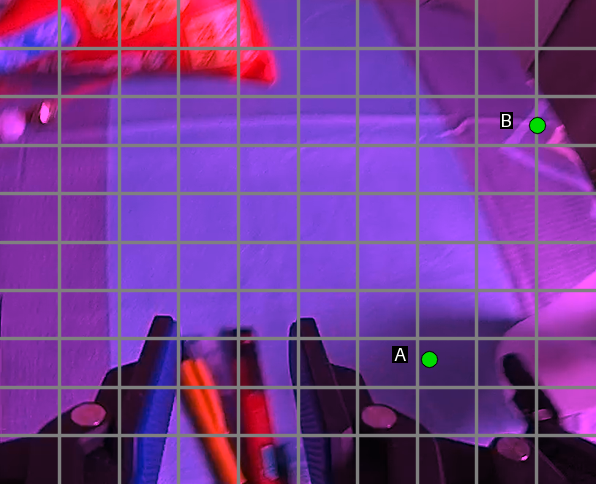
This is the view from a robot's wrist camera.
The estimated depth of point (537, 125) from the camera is 0.365 meters.
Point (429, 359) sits 0.243 meters from the camera.
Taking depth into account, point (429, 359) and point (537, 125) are 0.257 meters apart.
